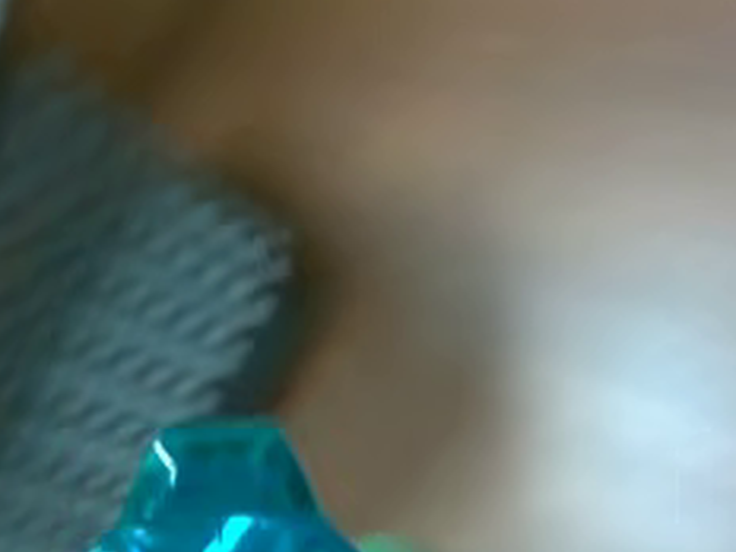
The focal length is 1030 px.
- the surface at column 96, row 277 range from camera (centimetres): 53.3
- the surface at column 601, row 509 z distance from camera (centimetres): 47.9
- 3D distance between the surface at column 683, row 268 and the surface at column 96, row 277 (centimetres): 29.1
